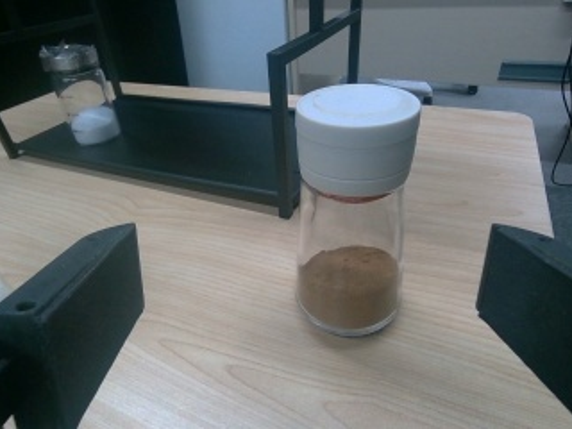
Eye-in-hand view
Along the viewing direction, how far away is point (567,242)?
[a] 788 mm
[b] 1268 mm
b
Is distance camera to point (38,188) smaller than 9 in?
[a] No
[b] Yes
a
